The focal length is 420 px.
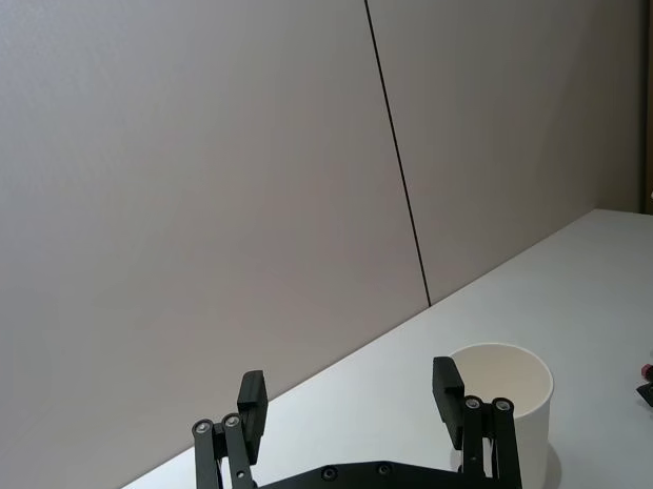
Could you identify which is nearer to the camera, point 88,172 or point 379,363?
point 88,172

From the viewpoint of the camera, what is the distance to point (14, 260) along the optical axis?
1.341 ft

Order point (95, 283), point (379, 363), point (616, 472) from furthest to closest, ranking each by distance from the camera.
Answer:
point (379, 363), point (95, 283), point (616, 472)

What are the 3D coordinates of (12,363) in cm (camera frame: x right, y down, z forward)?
(-32.6, 12.4, 42.6)

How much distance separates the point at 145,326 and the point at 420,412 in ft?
1.105

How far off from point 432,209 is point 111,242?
45.9 centimetres

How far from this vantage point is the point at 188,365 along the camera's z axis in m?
0.523

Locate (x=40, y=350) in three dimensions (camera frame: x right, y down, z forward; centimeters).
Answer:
(-30.4, 11.3, 43.7)

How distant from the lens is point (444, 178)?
66.0 centimetres

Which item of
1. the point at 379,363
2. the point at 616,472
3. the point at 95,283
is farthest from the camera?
the point at 379,363

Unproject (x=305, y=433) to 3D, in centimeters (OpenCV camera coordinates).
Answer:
(-2.4, 22.6, 49.0)

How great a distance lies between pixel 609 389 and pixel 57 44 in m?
0.653

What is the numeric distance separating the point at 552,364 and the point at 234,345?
396 millimetres

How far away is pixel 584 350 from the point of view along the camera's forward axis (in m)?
0.493

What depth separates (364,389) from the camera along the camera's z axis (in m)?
0.533

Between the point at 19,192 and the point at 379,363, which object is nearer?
the point at 19,192

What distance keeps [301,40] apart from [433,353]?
436 mm

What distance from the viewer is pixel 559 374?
1.539ft

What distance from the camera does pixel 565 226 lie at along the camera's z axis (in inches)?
32.81

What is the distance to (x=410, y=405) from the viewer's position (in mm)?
490

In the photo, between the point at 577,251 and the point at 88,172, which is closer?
the point at 88,172

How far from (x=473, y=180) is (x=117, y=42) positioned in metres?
0.541

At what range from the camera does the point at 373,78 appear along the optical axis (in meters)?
0.559
